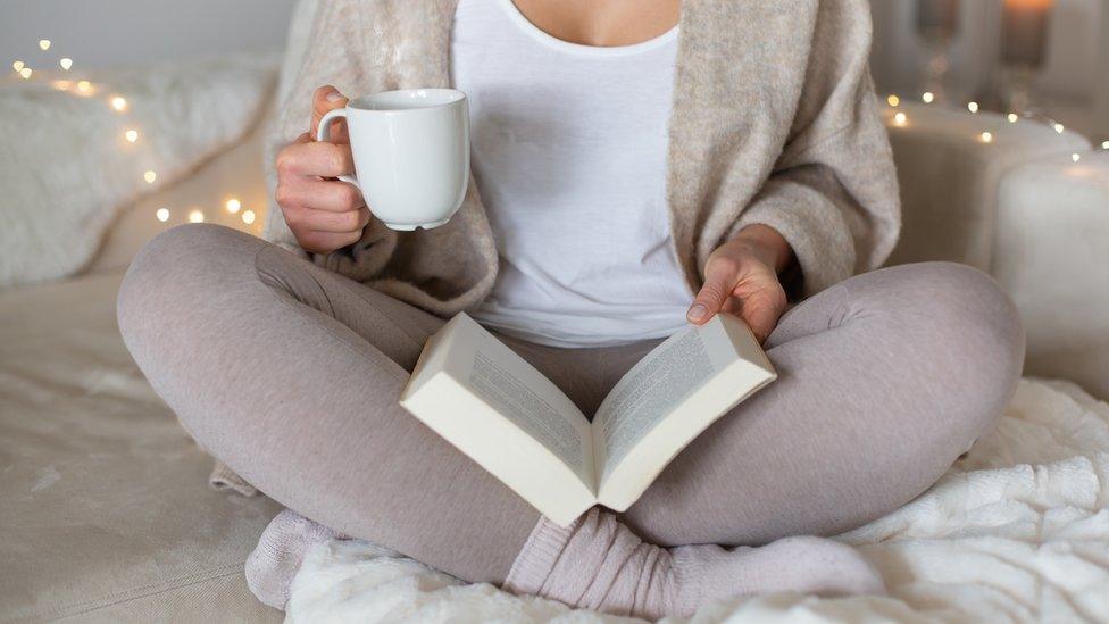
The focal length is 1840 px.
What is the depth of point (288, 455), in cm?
122.5
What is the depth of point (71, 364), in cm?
164.6
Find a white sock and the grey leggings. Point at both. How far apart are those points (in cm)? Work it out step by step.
White sock: at (675, 571), depth ≈ 125.0 cm
Grey leggings: at (432, 505), depth ≈ 123.6 cm
Offset in the image plane ≈ 17.0 cm
Depth offset = 125.0 − 123.6 = 1.4 cm
Straight-line distance = √(offset in the image plane² + depth offset²) = √(17.0² + 1.4²) = 17.1 cm
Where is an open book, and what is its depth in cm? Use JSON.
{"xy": [560, 432], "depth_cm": 122.4}
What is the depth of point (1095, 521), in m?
1.266
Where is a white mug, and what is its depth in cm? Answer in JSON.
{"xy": [408, 154], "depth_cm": 124.9}
